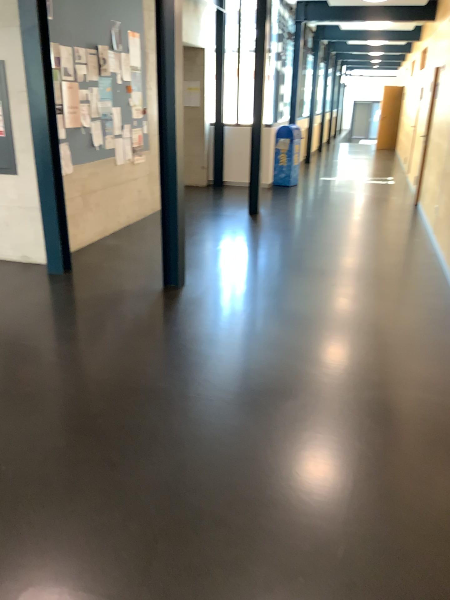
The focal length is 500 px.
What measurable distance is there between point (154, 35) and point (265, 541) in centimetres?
349

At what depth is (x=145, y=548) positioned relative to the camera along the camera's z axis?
1812mm

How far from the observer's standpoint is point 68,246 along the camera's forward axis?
15.3 ft

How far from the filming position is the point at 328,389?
9.35 ft

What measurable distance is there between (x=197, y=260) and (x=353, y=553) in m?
3.48

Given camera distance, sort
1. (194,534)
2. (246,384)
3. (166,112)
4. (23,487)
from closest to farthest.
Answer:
(194,534), (23,487), (246,384), (166,112)

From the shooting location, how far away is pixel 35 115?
4.24m

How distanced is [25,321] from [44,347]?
0.47 meters

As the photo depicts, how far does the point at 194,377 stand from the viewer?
295 cm

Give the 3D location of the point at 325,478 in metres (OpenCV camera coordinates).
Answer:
(0.44, 0.80, 2.17)

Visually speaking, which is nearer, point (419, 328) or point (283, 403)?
point (283, 403)

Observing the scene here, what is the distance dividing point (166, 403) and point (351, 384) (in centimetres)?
107

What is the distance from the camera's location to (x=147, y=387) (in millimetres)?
2838

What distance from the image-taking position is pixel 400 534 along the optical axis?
1897 mm

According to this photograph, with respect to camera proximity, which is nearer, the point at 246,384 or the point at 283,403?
the point at 283,403

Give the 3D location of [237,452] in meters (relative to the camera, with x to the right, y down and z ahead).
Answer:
(0.06, 0.74, 2.32)

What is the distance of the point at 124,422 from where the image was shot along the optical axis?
2.52 m

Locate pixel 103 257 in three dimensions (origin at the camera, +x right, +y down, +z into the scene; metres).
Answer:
(-1.19, -0.35, 4.96)

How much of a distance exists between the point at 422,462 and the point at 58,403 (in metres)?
1.82

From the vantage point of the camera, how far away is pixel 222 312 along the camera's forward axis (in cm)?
386

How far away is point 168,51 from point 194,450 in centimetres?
295

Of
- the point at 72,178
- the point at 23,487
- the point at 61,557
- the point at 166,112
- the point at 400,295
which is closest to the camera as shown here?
the point at 61,557

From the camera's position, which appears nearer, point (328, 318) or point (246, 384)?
point (246, 384)
